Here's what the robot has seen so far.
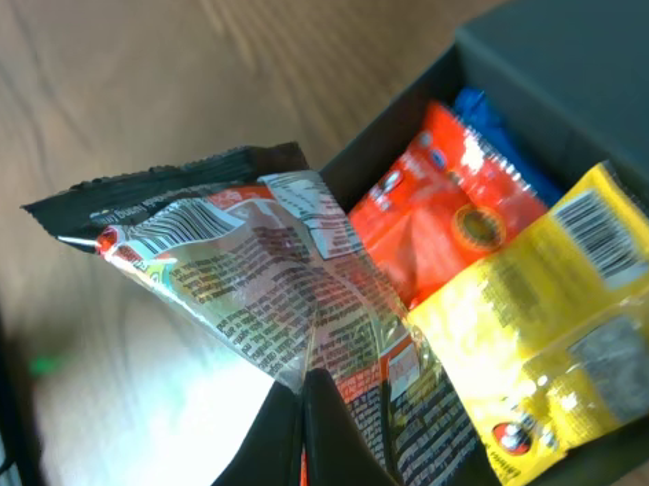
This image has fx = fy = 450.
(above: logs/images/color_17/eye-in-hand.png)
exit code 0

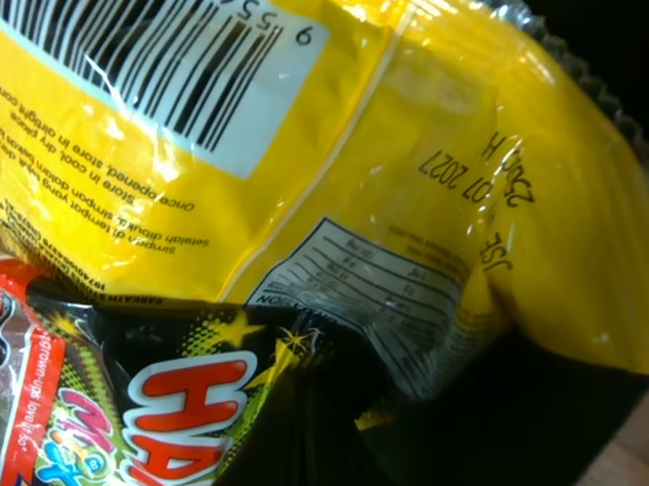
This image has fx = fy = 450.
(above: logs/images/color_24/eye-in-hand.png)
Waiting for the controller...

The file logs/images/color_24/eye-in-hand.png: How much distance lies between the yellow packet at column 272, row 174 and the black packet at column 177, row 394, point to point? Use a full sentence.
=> A string stretched from the yellow packet at column 272, row 174 to the black packet at column 177, row 394 would measure 0.045 m.
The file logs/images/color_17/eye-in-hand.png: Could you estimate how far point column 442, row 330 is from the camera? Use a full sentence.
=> Looking through the camera, point column 442, row 330 is about 0.236 m away.
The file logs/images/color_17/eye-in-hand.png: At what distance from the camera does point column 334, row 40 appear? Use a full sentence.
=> The distance from the camera to point column 334, row 40 is 0.363 m.
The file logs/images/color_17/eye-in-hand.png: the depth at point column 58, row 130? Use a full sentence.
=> In camera coordinates, point column 58, row 130 has a depth of 0.479 m.
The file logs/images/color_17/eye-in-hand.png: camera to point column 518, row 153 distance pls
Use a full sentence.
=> From where the picture was taken, point column 518, row 153 is about 0.252 m away.
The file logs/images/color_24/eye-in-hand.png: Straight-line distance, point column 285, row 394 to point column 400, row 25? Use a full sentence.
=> Point column 285, row 394 and point column 400, row 25 are 0.062 m apart.
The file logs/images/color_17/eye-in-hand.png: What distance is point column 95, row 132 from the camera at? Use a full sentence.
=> The camera is separated from point column 95, row 132 by 0.453 m.
